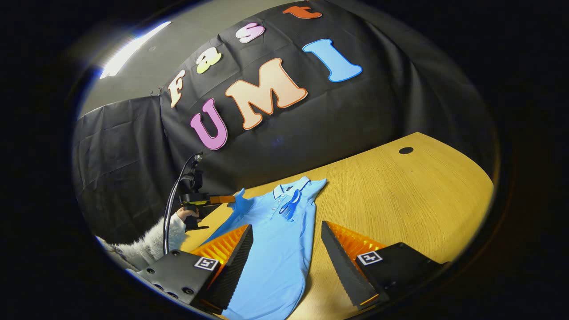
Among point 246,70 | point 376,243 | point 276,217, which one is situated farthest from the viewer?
point 246,70

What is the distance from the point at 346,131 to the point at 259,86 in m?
0.473

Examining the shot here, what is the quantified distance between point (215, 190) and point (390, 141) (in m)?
1.115

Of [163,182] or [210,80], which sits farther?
[163,182]

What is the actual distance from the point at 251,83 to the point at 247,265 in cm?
80.9

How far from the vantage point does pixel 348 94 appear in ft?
1.607

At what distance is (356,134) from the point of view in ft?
1.796

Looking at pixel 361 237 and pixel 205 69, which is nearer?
pixel 361 237

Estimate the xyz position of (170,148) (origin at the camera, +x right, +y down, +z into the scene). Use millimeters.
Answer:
(-937, -142, 876)

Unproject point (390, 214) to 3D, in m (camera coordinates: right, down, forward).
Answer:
(0.201, 0.109, 0.197)

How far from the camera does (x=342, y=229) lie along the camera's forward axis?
11.6 centimetres

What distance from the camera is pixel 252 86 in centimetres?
60.3

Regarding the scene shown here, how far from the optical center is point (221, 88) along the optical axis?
637 mm

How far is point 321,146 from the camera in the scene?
0.620 metres

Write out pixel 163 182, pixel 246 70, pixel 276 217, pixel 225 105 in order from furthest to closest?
pixel 163 182
pixel 225 105
pixel 246 70
pixel 276 217

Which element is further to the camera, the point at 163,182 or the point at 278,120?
the point at 163,182

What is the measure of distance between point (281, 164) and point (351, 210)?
19.09 inches

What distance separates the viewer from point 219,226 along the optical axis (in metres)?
0.494

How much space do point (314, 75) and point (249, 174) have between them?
68.1 cm

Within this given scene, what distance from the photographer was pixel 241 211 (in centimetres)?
51.3

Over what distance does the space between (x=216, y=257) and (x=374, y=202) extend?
1.010 ft

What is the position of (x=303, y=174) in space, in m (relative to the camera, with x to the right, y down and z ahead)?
(0.093, 0.055, 0.681)

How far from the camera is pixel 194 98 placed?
0.693 meters
